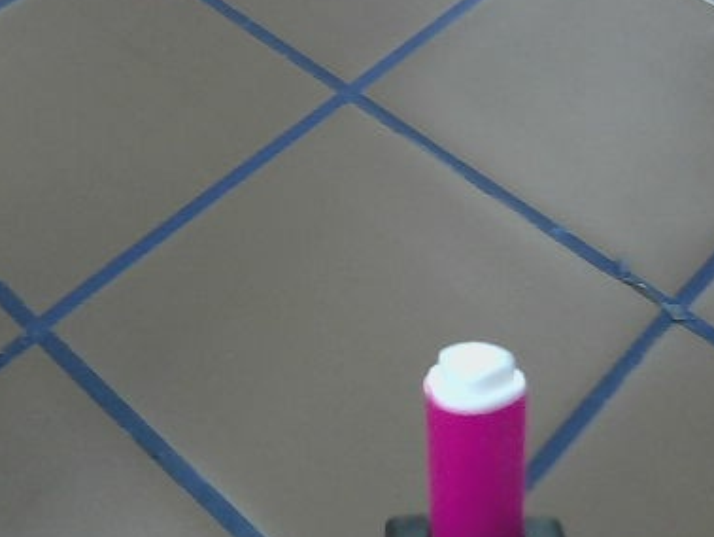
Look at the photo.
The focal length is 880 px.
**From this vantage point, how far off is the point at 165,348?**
approximately 47.0 cm

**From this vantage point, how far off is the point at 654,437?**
approximately 43.1 cm

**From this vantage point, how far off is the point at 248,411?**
approximately 44.8 cm

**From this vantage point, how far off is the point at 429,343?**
approximately 46.6 cm

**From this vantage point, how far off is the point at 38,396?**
approximately 45.8 cm

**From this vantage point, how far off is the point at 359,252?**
approximately 50.1 cm

